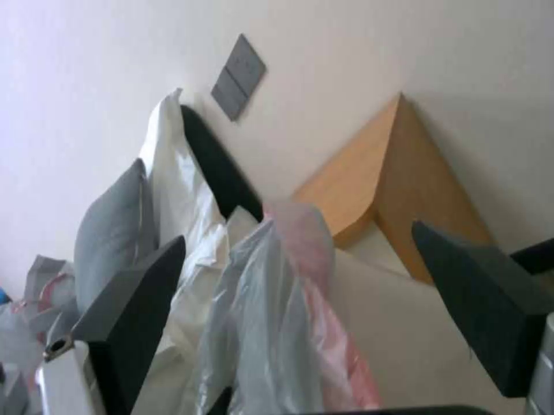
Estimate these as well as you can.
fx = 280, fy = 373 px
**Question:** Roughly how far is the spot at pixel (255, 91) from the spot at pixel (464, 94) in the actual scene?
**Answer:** 45.2 centimetres.

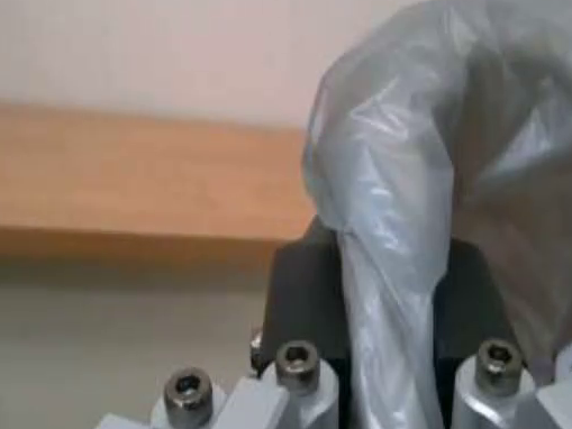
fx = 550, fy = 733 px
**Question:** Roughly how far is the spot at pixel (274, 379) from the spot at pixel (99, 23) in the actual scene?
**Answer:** 53.3 centimetres.

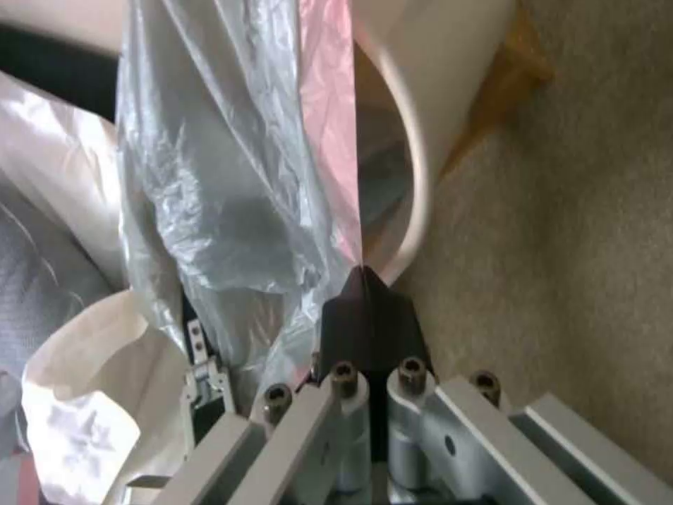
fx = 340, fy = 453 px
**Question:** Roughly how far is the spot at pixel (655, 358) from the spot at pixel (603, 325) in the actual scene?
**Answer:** 5.2 centimetres.

